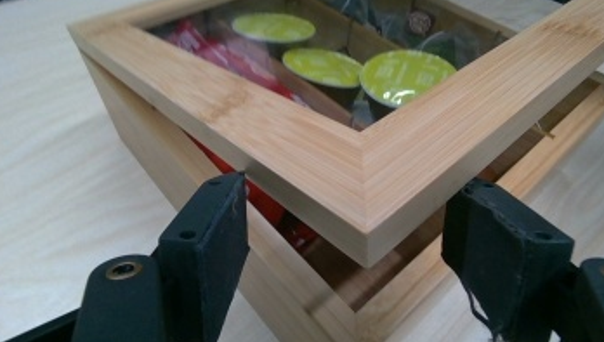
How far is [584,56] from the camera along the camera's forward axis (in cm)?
12.8

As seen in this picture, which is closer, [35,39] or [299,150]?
[299,150]

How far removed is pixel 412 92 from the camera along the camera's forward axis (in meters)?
0.192

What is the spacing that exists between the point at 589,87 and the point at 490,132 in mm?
175

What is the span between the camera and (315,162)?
96 millimetres

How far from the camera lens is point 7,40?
14.55 inches

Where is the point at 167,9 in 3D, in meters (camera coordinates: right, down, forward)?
(-0.083, -0.100, 0.239)

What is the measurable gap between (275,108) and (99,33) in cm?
14.1

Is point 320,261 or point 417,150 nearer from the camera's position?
point 417,150

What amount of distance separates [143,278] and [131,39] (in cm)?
16.9

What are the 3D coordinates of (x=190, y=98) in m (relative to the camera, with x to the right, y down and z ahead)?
(-0.041, -0.026, 0.140)

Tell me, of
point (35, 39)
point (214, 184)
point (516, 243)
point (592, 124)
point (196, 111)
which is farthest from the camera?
point (35, 39)

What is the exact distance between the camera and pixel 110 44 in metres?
0.195

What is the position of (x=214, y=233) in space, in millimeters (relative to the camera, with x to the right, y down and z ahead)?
(-17, 12, 75)

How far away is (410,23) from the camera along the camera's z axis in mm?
269

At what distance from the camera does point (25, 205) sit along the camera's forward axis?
0.792ft

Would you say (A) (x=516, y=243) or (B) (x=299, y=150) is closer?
(A) (x=516, y=243)

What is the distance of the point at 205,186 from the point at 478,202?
0.209 ft

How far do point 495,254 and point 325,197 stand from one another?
0.038m

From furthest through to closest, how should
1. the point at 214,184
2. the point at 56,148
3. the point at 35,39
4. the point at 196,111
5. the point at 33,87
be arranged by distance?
the point at 35,39
the point at 33,87
the point at 56,148
the point at 196,111
the point at 214,184

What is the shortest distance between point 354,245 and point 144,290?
0.143ft

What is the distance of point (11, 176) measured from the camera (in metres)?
0.257

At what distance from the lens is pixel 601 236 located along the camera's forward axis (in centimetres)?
22.9
